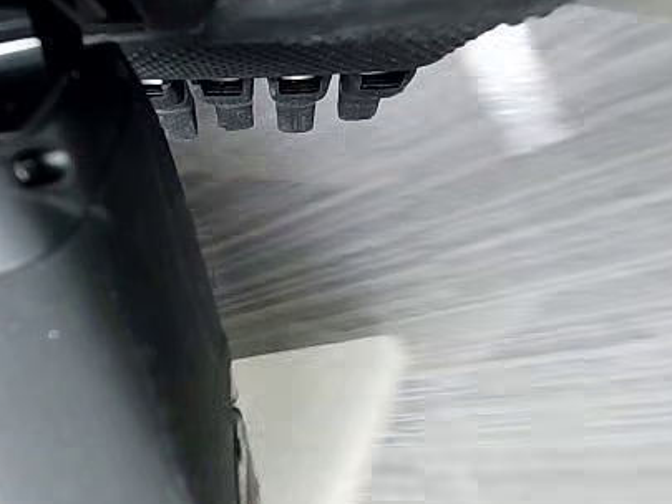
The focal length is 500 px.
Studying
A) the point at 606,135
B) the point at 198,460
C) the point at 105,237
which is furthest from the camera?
the point at 606,135

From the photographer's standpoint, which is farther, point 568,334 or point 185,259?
point 568,334

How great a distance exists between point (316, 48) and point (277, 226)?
80.5 centimetres

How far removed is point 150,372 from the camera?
59 mm

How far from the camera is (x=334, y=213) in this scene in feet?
2.729

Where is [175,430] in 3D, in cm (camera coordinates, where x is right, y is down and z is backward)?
(-2.1, 2.3, -6.5)

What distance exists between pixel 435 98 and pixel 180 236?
2.224 feet

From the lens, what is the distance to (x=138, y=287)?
0.056 m

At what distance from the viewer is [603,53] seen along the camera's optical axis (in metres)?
0.607

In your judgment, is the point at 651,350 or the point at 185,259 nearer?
the point at 185,259

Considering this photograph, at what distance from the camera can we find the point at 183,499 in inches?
2.77

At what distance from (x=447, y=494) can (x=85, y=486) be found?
1143mm

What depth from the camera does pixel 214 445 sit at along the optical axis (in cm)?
7.6

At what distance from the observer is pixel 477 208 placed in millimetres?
746

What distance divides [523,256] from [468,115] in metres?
0.221

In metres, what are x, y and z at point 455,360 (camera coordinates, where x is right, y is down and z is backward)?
(0.199, 0.183, -0.891)

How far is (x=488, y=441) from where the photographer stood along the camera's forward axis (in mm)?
960

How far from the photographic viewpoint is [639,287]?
72.6cm

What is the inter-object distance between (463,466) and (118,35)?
3.549 ft

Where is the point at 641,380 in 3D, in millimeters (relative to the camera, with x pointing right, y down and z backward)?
(437, 184, -793)

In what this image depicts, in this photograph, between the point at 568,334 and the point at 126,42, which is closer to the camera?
the point at 126,42

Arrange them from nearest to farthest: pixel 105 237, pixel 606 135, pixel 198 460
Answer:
pixel 105 237
pixel 198 460
pixel 606 135

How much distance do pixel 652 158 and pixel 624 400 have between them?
379mm
